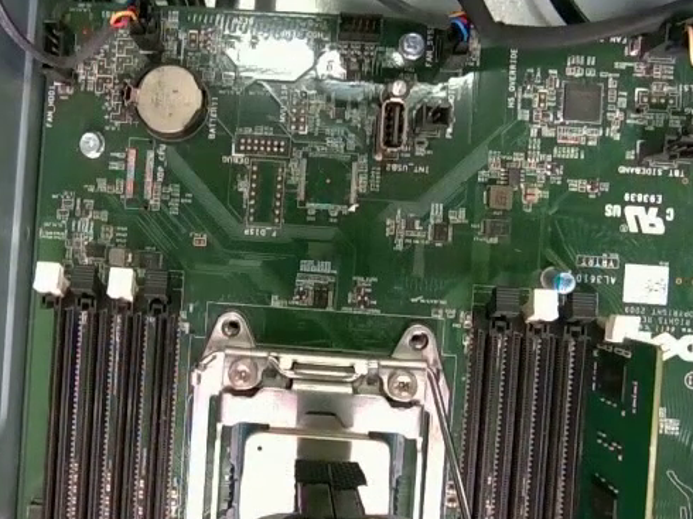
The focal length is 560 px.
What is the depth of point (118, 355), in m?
0.166
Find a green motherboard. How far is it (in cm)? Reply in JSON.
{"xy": [340, 188], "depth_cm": 16.8}
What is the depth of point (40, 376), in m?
0.168
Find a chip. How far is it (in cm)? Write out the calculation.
Pixel: (583, 99)
Endpoints: (563, 102), (601, 102)
Size in pixels = 601 - 563 = 38 px
Physical size ~ 1.1 cm
Distance = focal length * physical size / size in pixels = 560 * 1.1 / 38 = 16.2 cm
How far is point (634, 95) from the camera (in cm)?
16.6
